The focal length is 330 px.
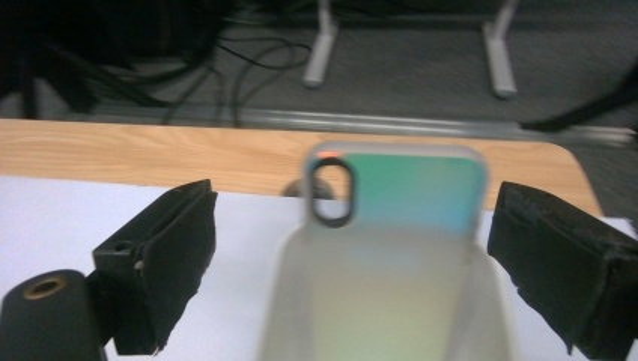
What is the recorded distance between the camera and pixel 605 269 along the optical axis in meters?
0.061

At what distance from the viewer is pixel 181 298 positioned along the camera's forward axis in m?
0.076

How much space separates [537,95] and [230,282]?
1408 millimetres

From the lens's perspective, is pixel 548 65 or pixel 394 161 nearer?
pixel 394 161

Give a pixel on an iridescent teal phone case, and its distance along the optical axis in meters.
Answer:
[405, 191], 0.134 meters

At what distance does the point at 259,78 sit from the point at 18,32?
81.3 cm

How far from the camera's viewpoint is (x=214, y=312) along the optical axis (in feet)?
0.752

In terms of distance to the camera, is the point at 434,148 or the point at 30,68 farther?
the point at 30,68

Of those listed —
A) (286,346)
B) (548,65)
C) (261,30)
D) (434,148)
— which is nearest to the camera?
(434,148)

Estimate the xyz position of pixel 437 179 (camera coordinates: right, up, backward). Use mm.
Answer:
(48, 0, -131)

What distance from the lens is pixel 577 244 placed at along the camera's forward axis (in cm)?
6.7

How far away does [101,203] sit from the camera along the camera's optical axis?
0.294 meters

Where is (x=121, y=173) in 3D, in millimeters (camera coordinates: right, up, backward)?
(-204, 7, -337)

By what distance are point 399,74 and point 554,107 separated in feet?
1.929

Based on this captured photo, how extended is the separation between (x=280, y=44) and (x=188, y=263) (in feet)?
5.385

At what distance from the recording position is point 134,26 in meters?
1.242

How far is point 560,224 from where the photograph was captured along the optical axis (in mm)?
72

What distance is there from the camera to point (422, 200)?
0.445 ft
